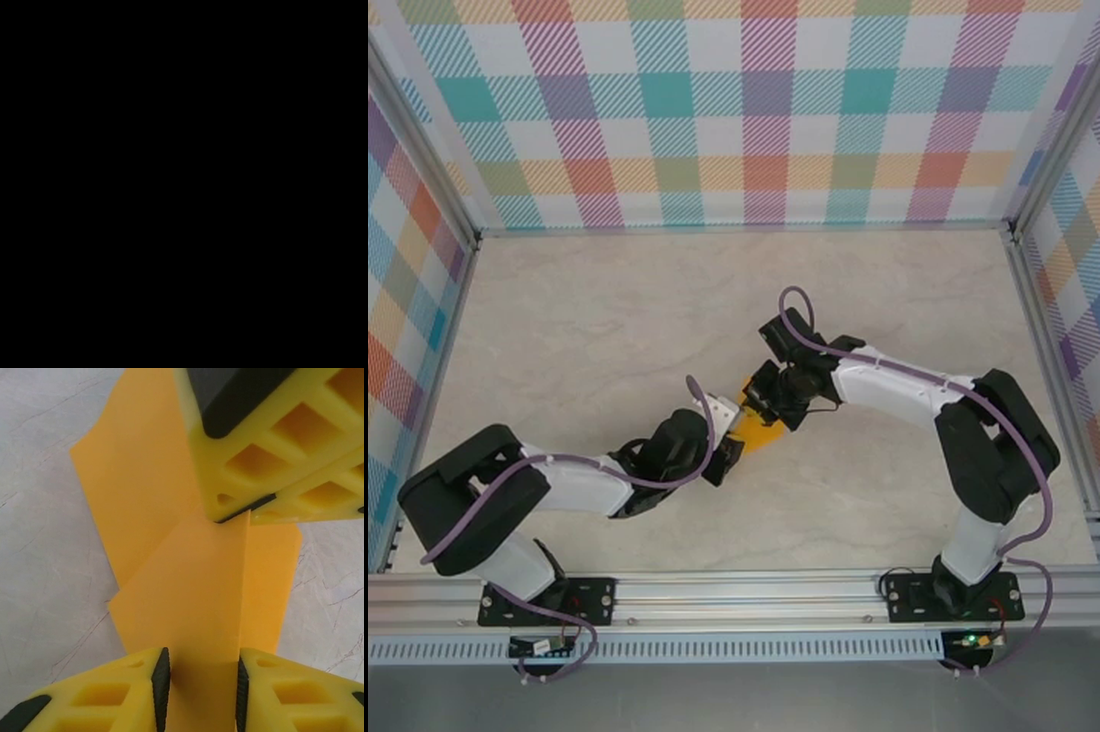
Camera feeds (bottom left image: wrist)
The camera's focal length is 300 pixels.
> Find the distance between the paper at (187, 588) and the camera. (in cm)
The camera is 9.3 cm from the paper at (187, 588).
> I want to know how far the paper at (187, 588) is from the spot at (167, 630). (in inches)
~0.8 in
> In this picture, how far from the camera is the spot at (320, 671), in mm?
Somewhere near 70 mm.
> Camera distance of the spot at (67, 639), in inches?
I'd say 4.9 in.
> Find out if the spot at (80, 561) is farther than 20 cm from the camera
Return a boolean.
false
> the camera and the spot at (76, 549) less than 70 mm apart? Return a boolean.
false
